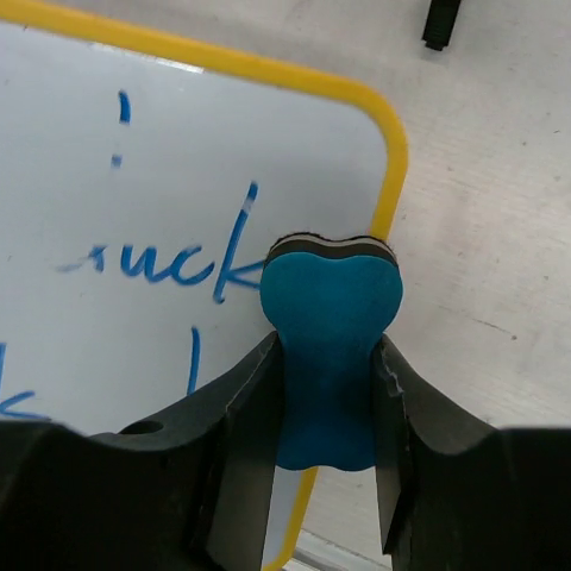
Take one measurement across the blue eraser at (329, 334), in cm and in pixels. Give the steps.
Actual span ≈ 6.7 cm
Edges: (327, 465), (332, 240)
Span in pixels = sqrt((332 - 327)^2 + (465 - 240)^2) = 225 px
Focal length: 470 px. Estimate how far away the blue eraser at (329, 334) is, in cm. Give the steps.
Depth = focal length * actual span / span in pixels = 470 * 6.7 / 225 = 14.0 cm
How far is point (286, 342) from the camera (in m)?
0.128
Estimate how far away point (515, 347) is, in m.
0.245
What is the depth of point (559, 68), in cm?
22.4
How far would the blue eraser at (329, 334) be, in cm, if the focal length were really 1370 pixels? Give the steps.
Depth = focal length * actual span / span in pixels = 1370 * 6.7 / 225 = 40.8 cm
